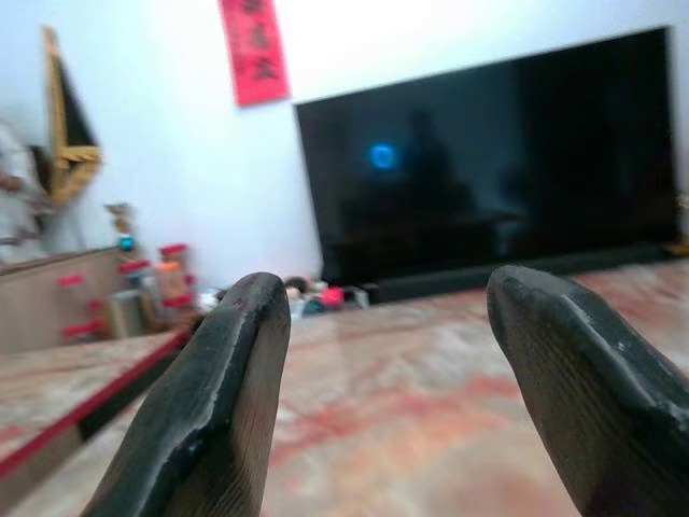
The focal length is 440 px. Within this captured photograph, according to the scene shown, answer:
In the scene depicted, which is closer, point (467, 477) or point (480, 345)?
point (467, 477)

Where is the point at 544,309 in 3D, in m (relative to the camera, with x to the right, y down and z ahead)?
(0.035, 0.009, 0.077)

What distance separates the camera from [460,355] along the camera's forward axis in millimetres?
544

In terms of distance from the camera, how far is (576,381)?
0.221 feet

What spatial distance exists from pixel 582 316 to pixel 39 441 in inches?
26.94

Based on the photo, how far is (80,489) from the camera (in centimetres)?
41.6

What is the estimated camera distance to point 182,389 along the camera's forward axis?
0.204ft

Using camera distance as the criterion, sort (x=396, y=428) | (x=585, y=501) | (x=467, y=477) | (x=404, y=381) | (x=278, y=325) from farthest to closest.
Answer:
1. (x=404, y=381)
2. (x=396, y=428)
3. (x=467, y=477)
4. (x=278, y=325)
5. (x=585, y=501)

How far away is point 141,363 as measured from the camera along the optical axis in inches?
31.60

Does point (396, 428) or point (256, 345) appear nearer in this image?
point (256, 345)

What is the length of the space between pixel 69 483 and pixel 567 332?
0.52m

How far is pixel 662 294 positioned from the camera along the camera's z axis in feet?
2.07

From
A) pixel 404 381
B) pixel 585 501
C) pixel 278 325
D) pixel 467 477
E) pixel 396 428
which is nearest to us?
pixel 585 501

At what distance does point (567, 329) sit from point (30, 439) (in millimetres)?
676

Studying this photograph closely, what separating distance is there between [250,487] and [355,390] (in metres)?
0.46

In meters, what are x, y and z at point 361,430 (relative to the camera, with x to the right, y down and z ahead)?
(0.015, 0.168, 0.423)

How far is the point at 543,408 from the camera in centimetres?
8.1

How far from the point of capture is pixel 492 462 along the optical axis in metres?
0.34

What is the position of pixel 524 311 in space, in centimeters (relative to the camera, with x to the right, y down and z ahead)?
(3.5, 1.1, 8.4)

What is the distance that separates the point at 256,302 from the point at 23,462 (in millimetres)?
647

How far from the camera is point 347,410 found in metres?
0.47

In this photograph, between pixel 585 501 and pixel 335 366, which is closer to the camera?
pixel 585 501
